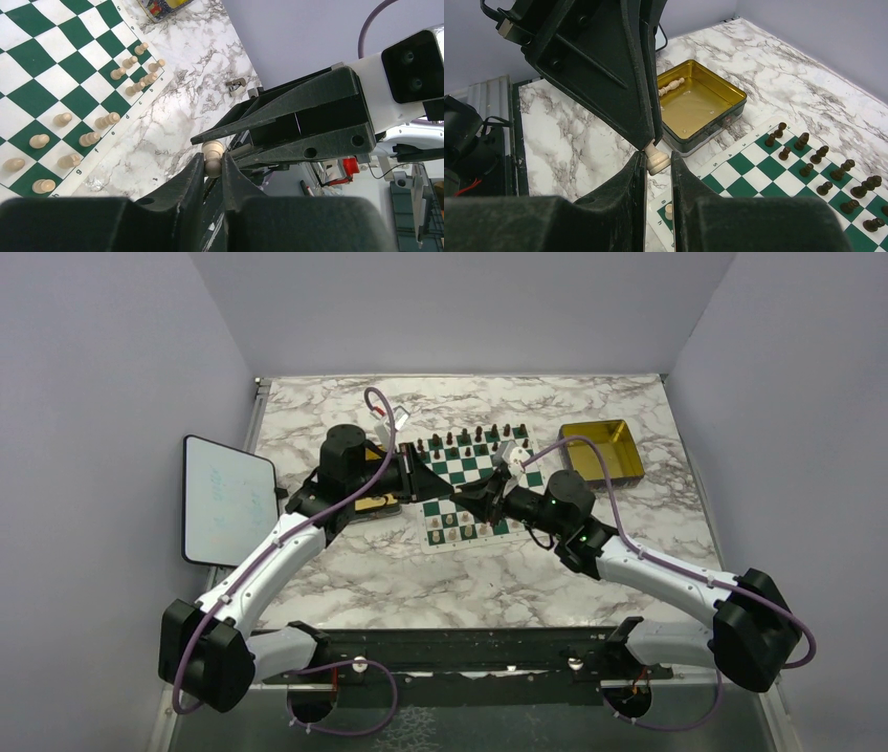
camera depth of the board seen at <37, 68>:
288 mm
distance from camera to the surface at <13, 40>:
274 mm
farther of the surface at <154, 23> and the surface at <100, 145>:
the surface at <154, 23>
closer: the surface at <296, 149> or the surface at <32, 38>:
the surface at <296, 149>
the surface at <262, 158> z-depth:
164 mm
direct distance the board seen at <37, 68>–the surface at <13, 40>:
37 mm
